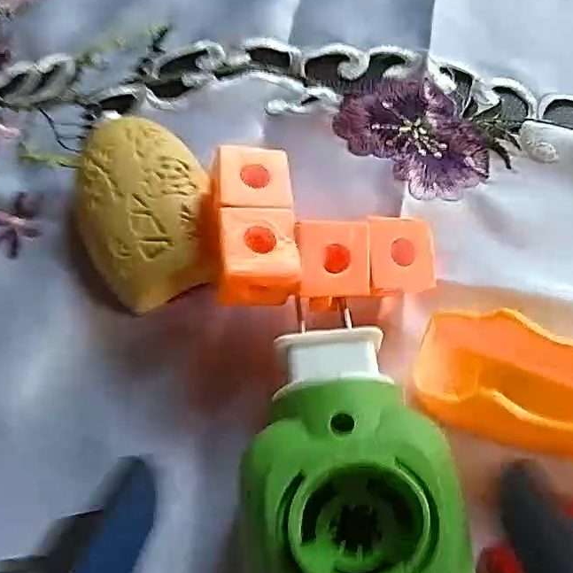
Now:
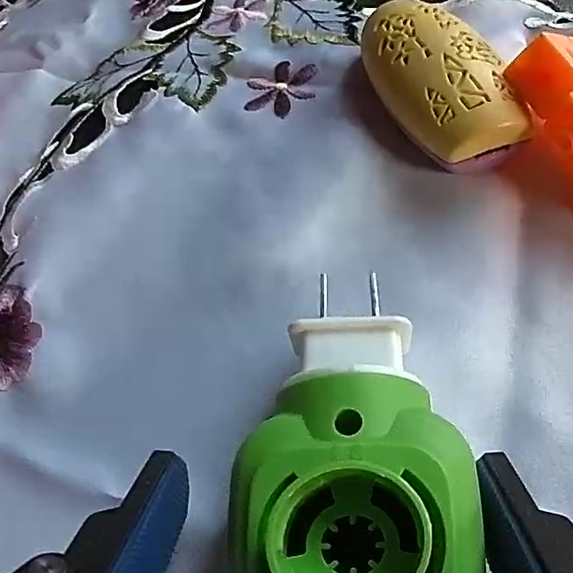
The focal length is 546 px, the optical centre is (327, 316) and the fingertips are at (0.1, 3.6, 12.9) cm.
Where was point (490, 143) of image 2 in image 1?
[178, 286]
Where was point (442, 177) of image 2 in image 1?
[141, 322]
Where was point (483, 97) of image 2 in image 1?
[164, 242]
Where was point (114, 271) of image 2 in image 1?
out of view
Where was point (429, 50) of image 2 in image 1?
[119, 190]
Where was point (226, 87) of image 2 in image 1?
out of view
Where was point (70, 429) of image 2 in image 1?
out of view
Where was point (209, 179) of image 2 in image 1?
out of view
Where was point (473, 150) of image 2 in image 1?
[161, 297]
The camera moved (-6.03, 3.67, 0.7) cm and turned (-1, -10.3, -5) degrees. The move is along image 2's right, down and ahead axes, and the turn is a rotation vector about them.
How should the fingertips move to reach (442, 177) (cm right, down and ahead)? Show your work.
Same point in image 1: (141, 322)
Lens distortion: small
Without the rotation = (141, 322) rotated by (1, 10.3, 5) degrees = (246, 301)
Parallax in x = 246 - 442 = -196 px
Pixels from centre = 246 - 327 = -81 px
Depth = (focal length × move right - pixels from centre × move ahead) / parallax = (546 × (-6.03) - (-81) × 0.7) / (-196) = (-3292.38 - (-56.7)) / (-196) = -3235.68 / (-196) = 16.5 cm
Right of the camera ≈ 3.6 cm
Down from the camera ≈ -4.4 cm
Offset = (right, down, depth) - fingertips = (3.6, -4.4, 16.5) - (0.1, 3.6, 12.9) = (3.5, -8.0, 3.6) cm
Between the fingers? no
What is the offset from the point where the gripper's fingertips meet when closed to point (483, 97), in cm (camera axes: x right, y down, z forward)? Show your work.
Same point in image 1: (164, 242)
Lens distortion: too large to triangulate
Depth ≈ 14.2 cm
Right of the camera ≈ 4.4 cm
Down from the camera ≈ -6.2 cm
Offset = (right, down, depth) - fingertips = (4.4, -6.2, 14.2) - (0.1, 3.6, 12.9) = (4.3, -9.8, 1.3) cm
Between the fingers? no
